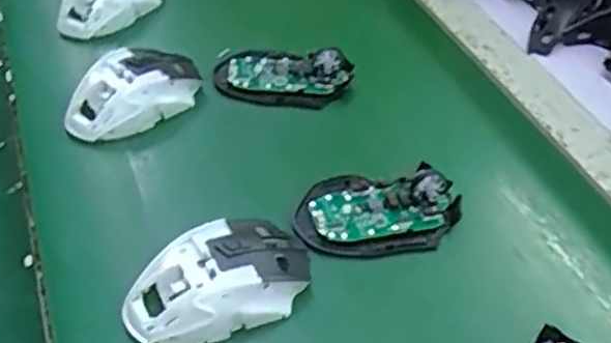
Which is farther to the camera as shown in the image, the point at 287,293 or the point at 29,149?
the point at 29,149

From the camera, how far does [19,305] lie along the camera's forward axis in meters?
0.432

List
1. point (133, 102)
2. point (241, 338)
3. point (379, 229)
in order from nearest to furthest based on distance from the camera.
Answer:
1. point (241, 338)
2. point (379, 229)
3. point (133, 102)

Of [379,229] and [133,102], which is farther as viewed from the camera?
[133,102]

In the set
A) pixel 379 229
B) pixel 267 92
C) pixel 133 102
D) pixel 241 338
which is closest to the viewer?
pixel 241 338

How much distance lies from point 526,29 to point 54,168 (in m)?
0.462

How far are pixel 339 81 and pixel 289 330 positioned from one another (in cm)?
24.8

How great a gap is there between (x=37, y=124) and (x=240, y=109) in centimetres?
16.2

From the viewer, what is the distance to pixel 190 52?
628 mm

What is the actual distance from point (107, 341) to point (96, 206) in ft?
0.406

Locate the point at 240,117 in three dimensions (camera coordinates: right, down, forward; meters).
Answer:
(-0.053, -0.044, 0.589)

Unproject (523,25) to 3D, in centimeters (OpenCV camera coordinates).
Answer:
(21.7, -14.5, 71.2)

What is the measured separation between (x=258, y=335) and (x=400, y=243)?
0.393ft

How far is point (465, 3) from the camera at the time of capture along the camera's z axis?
0.740 m

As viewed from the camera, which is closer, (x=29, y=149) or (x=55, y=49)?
(x=29, y=149)

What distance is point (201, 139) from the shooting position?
1.889ft

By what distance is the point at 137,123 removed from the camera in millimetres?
557

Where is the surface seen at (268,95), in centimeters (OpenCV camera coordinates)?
(-3.1, -6.4, 60.1)

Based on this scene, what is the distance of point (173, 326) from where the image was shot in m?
0.416

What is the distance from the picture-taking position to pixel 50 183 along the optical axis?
0.533 meters

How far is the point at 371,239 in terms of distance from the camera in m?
0.486

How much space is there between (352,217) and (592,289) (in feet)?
0.542

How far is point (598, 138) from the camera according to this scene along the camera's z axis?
23.07 inches
